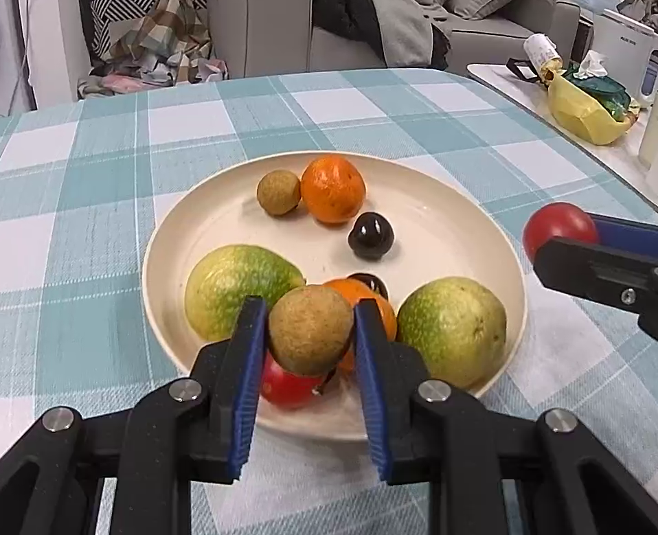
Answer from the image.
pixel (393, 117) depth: 394 mm.
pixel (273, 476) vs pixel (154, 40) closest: Pixel (273, 476).
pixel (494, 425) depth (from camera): 82 mm.
